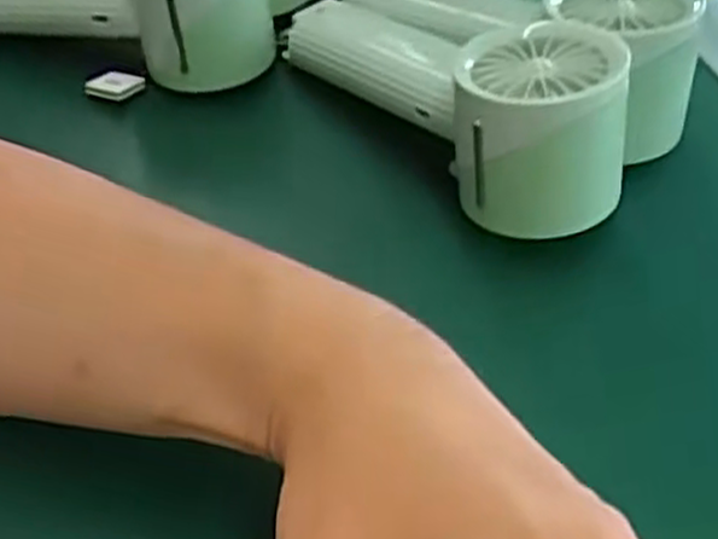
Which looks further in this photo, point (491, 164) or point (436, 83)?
point (436, 83)

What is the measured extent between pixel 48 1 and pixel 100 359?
0.268m

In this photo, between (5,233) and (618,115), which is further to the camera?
(618,115)

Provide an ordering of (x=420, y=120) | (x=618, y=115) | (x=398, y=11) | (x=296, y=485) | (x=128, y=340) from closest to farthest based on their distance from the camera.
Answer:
1. (x=296, y=485)
2. (x=128, y=340)
3. (x=618, y=115)
4. (x=420, y=120)
5. (x=398, y=11)

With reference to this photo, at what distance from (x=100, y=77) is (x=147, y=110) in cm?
2.8

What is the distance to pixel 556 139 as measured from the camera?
33.8cm

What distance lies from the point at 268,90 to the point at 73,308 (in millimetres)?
220

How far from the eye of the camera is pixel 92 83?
43.2 centimetres

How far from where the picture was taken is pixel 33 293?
0.253 m

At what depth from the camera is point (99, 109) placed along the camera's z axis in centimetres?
44.8

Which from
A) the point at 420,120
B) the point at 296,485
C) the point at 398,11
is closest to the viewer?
the point at 296,485

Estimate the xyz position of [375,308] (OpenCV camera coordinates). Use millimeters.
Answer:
(4, 10, 246)

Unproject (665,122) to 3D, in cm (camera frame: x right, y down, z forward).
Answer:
(12.8, -6.1, 40.9)

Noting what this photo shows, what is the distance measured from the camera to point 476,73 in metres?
0.353

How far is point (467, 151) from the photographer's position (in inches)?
14.01

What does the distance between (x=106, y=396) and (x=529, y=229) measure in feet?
0.584

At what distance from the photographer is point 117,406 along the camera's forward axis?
0.261 meters

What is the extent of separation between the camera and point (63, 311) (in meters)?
0.250

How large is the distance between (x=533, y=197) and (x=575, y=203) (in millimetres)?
16

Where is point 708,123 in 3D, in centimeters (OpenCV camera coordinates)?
(14.6, -6.1, 40.8)

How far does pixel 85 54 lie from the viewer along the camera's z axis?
0.453 meters

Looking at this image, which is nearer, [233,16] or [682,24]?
[682,24]

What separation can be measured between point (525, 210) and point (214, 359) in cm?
16.2
